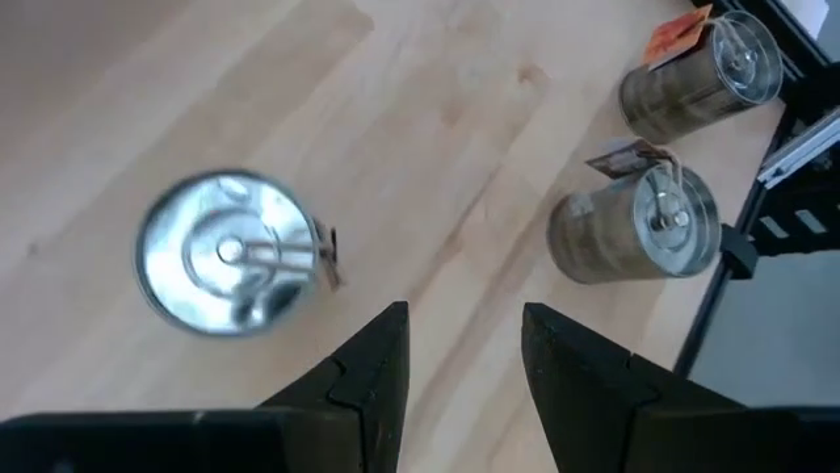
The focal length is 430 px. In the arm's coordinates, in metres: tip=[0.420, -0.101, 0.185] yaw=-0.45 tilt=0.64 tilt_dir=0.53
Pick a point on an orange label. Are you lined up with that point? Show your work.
Orange label: at (677, 33)
Going straight down, the gripper lands at: (331, 315)
Offset right in the image: about 0.253 m
Offset up in the image: about 0.221 m
Image right, in the arm's axes = (cos(yaw), sin(yaw)) = (cos(-0.45), sin(-0.45)) = (0.900, -0.435)
Image up, in the arm's axes = (-sin(yaw), cos(yaw)) = (0.435, 0.900)
Move = offset right * image right + offset up * image up = 0.253 * (0.900, -0.435) + 0.221 * (0.435, 0.900) = (0.324, 0.089) m
Target = tip + move = (0.420, -0.101) + (0.324, 0.089) = (0.744, -0.012) m
Length of the move = sqrt(0.324^2 + 0.089^2) = 0.336 m
Lined up (within 0.02 m)? 0.336 >= 0.02, so no
